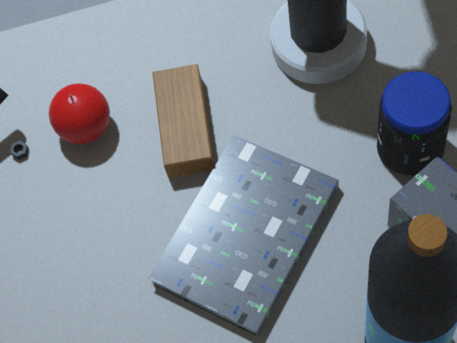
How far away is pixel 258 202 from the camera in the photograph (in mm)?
1100

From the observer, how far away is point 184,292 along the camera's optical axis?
1062 millimetres

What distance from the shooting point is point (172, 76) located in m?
1.17

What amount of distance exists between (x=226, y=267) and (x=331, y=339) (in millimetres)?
140

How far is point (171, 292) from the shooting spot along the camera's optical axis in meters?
1.08

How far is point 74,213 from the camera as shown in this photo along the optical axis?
1142 millimetres

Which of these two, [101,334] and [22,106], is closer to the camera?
[101,334]

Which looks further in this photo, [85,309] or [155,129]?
[155,129]

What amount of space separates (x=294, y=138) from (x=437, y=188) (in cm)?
20.4

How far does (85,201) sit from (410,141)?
0.39m

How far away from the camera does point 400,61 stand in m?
1.19

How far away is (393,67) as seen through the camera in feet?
3.88

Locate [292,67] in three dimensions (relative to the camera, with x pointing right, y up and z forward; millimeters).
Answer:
(78, 126, 1164)

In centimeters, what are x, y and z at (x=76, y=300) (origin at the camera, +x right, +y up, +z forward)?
(-17.4, -14.7, 109.3)

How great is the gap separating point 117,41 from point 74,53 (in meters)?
0.06

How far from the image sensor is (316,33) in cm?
112.6

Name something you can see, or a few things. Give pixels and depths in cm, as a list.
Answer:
- jar (413, 122): 101.8 cm
- book (245, 234): 108.4 cm

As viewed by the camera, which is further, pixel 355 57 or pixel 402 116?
pixel 355 57
